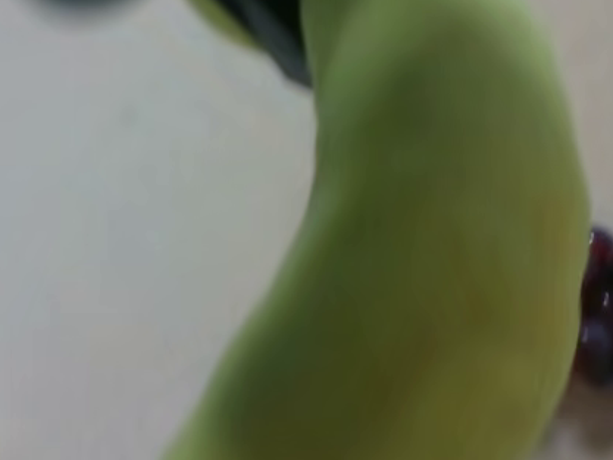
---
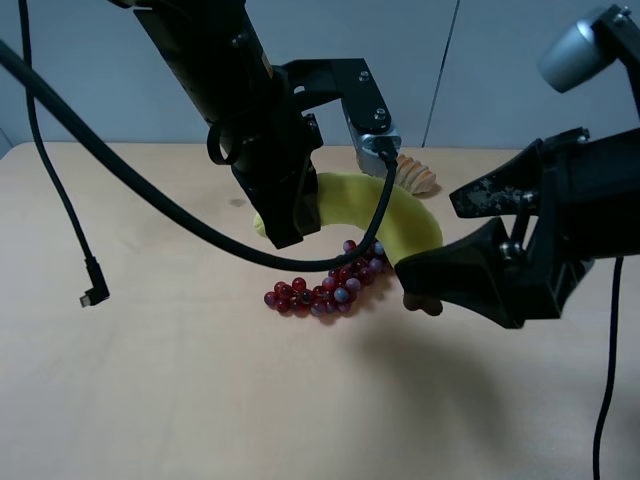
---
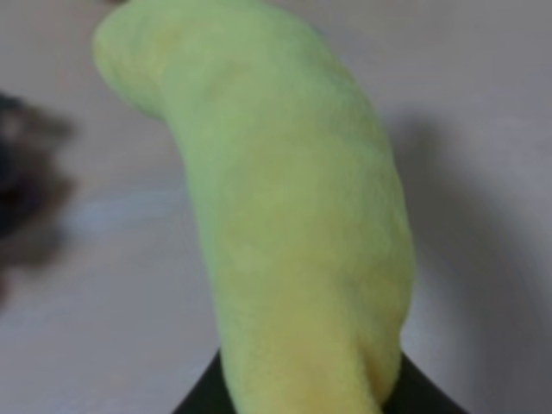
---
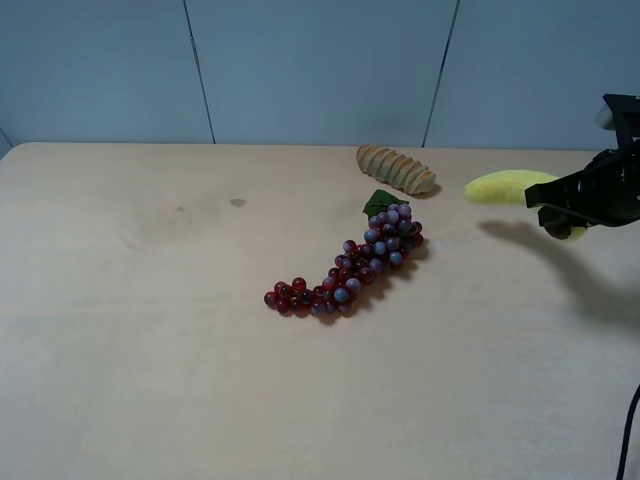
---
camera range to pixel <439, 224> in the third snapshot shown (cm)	23.0
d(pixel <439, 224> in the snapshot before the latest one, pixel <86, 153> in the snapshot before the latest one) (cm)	16.4
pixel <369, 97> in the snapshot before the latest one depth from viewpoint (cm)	24.6
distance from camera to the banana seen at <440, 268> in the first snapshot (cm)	14.1
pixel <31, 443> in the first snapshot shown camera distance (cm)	35.8
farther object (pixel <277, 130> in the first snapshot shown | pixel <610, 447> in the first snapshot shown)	pixel <277, 130> in the first snapshot shown
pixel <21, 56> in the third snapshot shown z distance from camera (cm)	26.2
